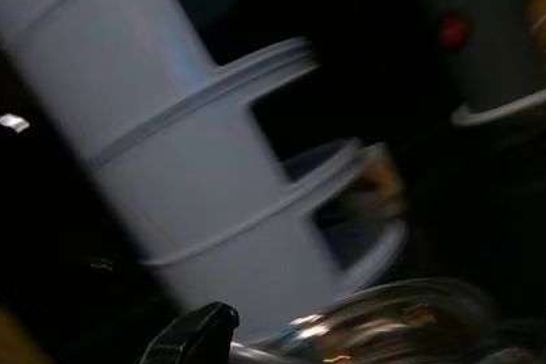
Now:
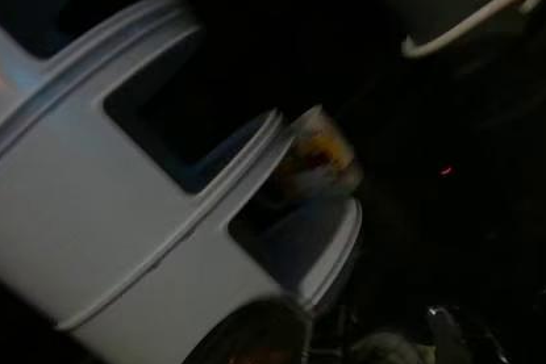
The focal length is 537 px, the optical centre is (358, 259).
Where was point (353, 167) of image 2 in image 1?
[400, 197]
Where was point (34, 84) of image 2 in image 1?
[208, 81]
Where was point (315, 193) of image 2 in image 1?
[363, 212]
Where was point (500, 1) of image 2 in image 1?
[540, 97]
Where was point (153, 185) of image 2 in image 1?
[265, 170]
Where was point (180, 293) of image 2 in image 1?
[262, 255]
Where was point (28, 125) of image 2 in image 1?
[195, 107]
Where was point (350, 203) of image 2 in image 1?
[392, 224]
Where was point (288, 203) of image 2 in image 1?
[339, 215]
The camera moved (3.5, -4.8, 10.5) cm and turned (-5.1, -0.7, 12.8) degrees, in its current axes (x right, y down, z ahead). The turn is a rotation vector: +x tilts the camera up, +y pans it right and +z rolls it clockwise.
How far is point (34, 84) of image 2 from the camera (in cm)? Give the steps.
Match in image 1: (208, 81)
Lens distortion: small
Corrected for the turn = (208, 81) rotated by (5.1, 0.7, -12.8) degrees = (168, 66)
Parallax in x = 168 - 34 = 134 px
Pixels from centre = 168 - 358 = -190 px
Depth = (focal length * move right - pixels from centre * move ahead) / parallax = (537 * 3.5 - (-190) * 10.5) / 134 = (1879.5 - (-1995)) / 134 = 3874.5 / 134 = 28.9 cm
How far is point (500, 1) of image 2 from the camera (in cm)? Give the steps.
Match in image 1: (540, 97)
Lens distortion: small
Corrected for the turn = (540, 97) rotated by (5.1, 0.7, -12.8) degrees = (506, 4)
Parallax in x = 506 - 500 = 6 px, too small to triangulate
Estimated depth: about 48.2 cm
